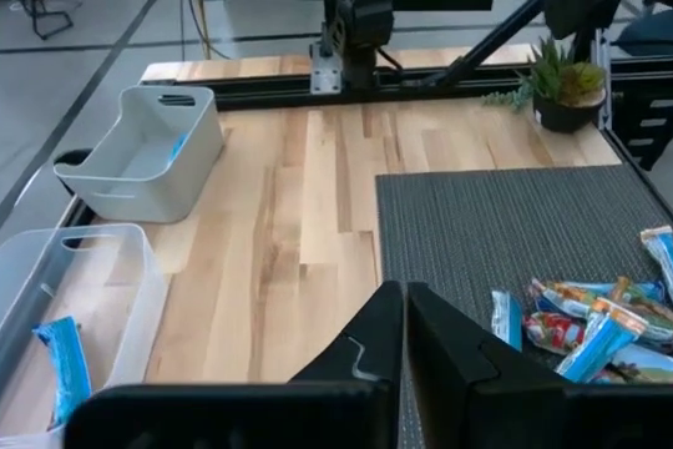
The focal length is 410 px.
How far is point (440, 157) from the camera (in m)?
0.581
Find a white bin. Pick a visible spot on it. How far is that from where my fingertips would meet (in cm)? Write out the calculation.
Where the fingertips would meet: at (403, 299), depth ≈ 11.0 cm
White bin: at (145, 182), depth ≈ 44.5 cm
Ahead = object depth − fingertip depth = 44.5 − 11.0 = 33.5 cm
Right of the fingertips ≈ -25.5 cm
Down from the fingertips ≈ -7.0 cm
Distance = √(ahead² + right² + down²) = √(33.5² + (-25.5)² + (-7.0)²) = 42.7 cm
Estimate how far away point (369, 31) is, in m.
0.579
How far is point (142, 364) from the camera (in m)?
0.384
